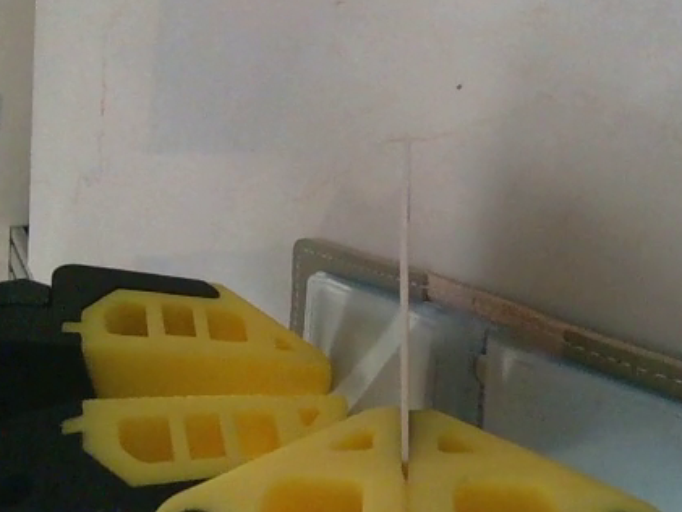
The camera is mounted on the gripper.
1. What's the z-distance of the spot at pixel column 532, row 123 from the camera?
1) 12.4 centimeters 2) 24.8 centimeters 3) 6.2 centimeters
1) 12.4 centimeters
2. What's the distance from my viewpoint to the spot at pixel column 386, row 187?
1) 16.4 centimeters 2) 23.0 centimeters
1) 16.4 centimeters
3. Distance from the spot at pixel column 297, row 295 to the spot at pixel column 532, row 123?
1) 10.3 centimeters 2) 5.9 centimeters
1) 10.3 centimeters
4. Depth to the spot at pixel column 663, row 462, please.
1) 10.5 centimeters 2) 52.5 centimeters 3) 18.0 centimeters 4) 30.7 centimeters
1) 10.5 centimeters
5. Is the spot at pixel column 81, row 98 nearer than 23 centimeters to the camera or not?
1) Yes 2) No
2) No
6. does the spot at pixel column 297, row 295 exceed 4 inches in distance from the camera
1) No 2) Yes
2) Yes
